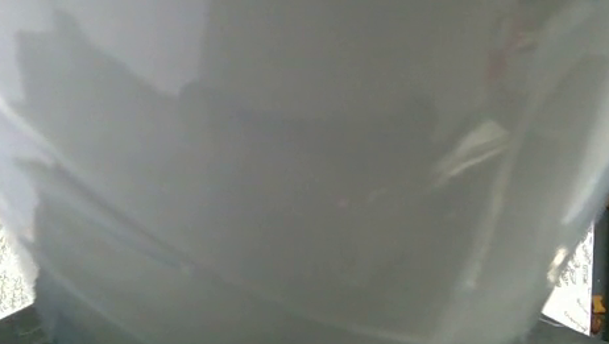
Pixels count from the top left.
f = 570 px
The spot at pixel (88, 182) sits 6.0 cm from the camera.
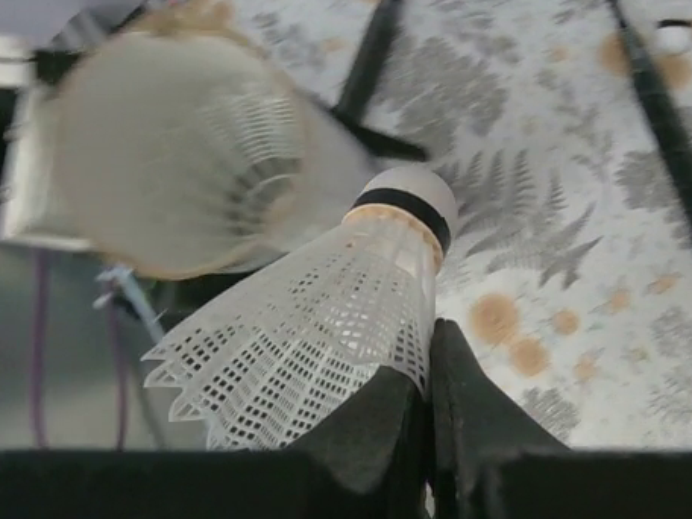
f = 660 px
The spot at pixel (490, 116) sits 54.2 cm from the camera.
